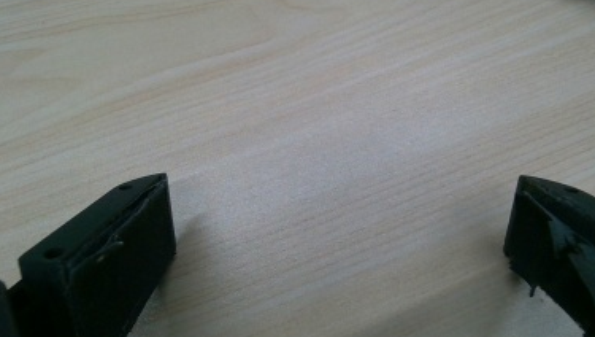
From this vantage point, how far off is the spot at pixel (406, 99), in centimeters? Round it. 12 cm
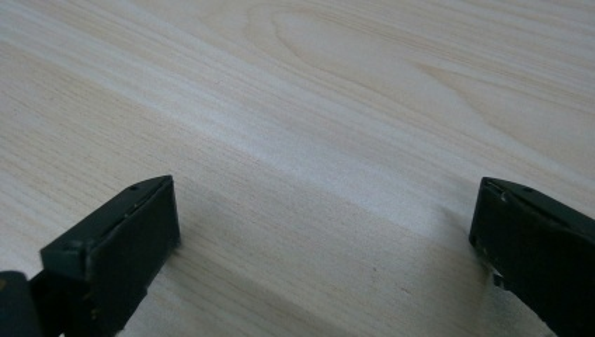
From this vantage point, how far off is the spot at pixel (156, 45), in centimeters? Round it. 14 cm
